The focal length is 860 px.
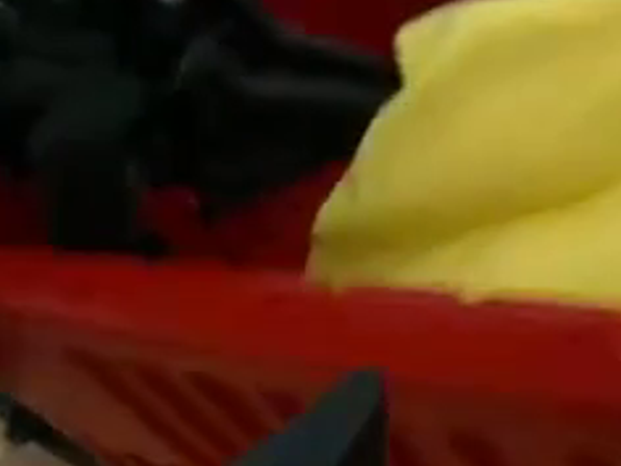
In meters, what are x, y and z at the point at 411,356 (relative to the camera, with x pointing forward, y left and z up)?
(0.143, -0.017, -0.021)

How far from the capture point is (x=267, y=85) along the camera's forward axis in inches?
11.91

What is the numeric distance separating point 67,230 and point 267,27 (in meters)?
0.123

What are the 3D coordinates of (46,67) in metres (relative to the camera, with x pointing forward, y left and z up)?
(0.300, 0.086, 0.055)

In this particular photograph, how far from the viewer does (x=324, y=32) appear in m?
0.516

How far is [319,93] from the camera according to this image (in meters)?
0.307

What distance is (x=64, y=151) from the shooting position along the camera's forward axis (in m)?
0.241

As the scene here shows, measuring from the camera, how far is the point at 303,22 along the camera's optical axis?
1.664ft

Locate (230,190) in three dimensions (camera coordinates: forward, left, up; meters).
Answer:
(0.300, 0.026, 0.014)

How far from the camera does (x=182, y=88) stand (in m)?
0.282

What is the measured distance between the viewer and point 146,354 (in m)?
0.200

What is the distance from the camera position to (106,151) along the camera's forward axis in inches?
9.50

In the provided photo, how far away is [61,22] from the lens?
0.301 m
